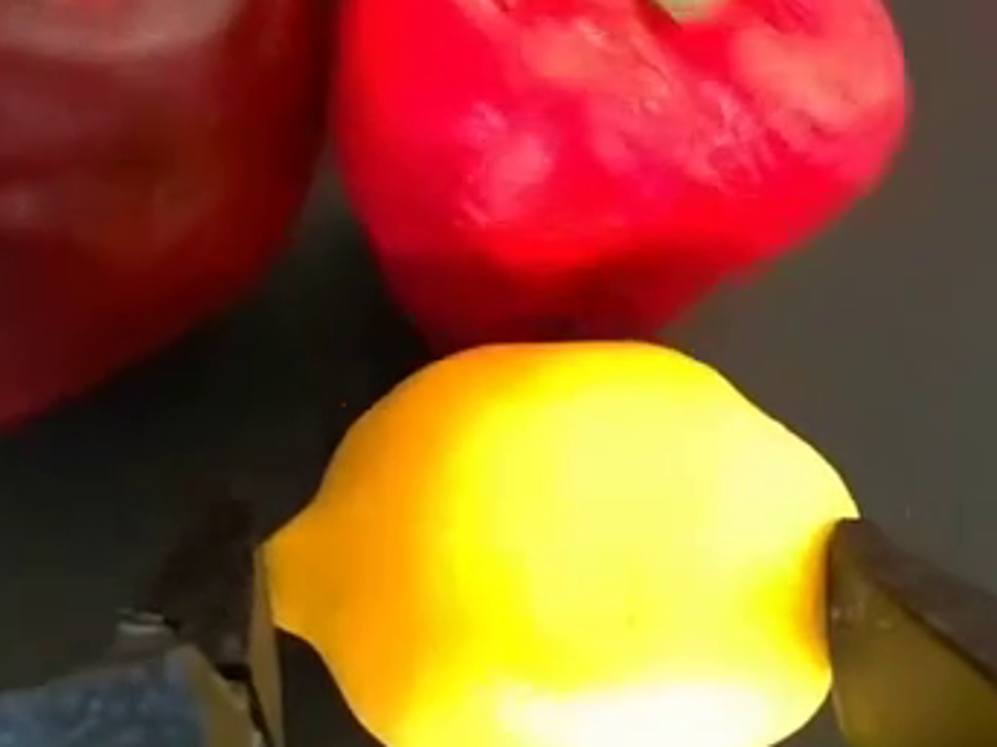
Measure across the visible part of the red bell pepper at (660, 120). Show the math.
Real size ≈ 6.0 cm
Opposite edges: (338, 120), (902, 120)
Size in the image = 902 - 338 = 564 px
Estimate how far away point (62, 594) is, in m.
0.12
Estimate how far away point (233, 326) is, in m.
0.14
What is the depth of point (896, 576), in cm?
8.6
